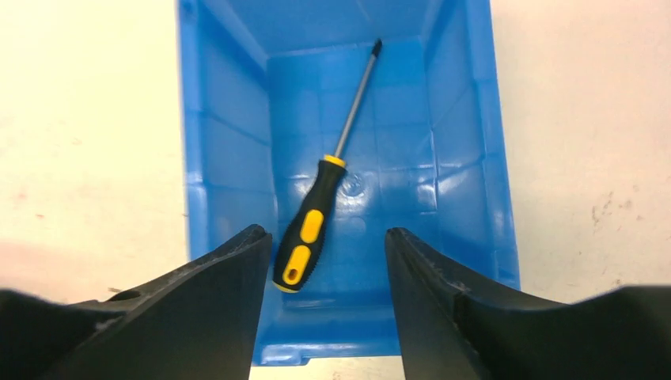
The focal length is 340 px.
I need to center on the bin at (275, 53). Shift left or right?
left

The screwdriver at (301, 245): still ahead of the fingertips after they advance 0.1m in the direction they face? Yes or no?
no

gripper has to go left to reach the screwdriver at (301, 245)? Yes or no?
yes

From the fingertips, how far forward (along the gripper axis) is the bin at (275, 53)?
0.174m

